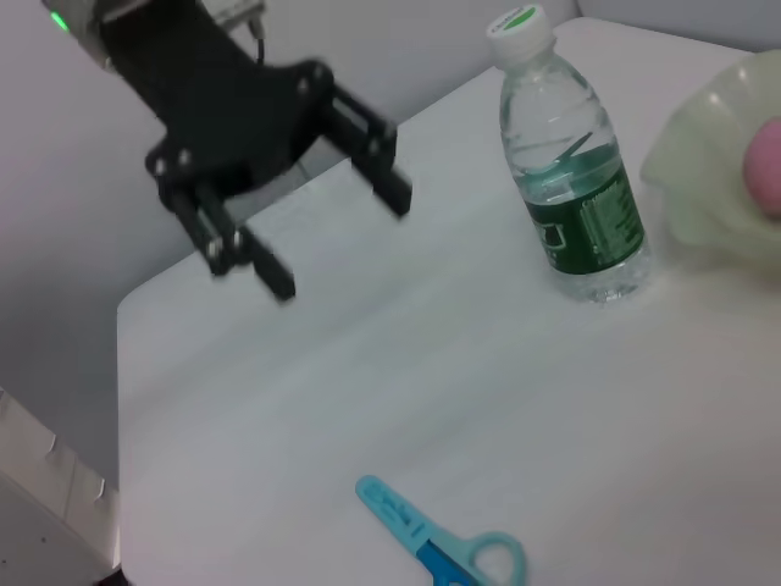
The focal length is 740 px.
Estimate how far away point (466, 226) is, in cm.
59.7
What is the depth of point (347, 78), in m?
0.812
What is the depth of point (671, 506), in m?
0.339
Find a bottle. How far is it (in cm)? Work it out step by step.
Pixel: (572, 183)
Opposite edges: (512, 172), (615, 135)
Apparent size = sqrt((615 - 512)^2 + (172 - 135)^2) = 109 px
Actual size ≈ 5.9 cm
Depth = focal length * actual size / apparent size = 740 * 5.9 / 109 = 40.1 cm
